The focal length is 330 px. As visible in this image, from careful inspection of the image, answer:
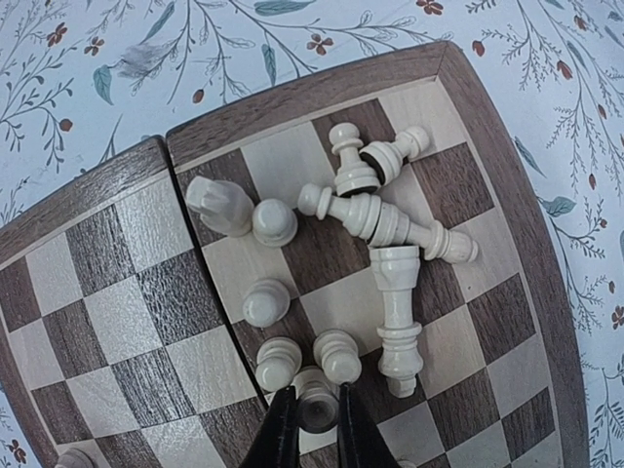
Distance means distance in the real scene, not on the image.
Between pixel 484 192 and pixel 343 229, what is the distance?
0.063 m

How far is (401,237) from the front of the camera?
0.361ft

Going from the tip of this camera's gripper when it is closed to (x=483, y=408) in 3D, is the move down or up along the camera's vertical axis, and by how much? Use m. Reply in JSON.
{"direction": "down", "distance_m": 0.025}

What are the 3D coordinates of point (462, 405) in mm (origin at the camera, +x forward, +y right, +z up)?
(118, 63, -74)

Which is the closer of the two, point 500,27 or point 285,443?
point 285,443

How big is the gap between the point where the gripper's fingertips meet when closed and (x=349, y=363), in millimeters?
16

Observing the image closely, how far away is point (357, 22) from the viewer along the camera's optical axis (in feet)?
0.524

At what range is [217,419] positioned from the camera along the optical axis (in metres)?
0.113

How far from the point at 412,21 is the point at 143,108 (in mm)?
158

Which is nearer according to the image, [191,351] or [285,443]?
[285,443]

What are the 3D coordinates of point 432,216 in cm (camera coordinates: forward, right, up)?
(12.5, 4.7, 0.6)

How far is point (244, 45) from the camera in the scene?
0.156m

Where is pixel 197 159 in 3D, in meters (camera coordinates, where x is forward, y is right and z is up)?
(0.123, -0.045, 0.028)

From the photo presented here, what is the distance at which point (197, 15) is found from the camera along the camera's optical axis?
15.7 cm

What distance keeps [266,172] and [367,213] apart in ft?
0.136

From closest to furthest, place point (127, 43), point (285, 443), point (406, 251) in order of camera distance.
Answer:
1. point (285, 443)
2. point (406, 251)
3. point (127, 43)

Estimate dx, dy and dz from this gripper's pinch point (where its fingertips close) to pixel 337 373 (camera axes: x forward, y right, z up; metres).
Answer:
(0.001, 0.006, 0.009)

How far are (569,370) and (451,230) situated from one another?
0.101m

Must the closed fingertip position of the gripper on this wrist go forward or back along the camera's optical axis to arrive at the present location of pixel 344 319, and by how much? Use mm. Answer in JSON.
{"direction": "forward", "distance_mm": 26}

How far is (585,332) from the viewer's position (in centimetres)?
14.9

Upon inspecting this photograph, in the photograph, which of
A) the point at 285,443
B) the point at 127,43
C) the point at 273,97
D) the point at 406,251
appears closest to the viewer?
the point at 285,443

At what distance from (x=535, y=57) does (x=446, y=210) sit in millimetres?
147

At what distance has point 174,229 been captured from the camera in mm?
120

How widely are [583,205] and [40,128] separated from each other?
1.092ft

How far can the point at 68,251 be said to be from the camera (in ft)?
0.384

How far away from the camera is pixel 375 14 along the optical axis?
0.528 feet

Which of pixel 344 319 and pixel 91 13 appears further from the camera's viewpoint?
pixel 91 13
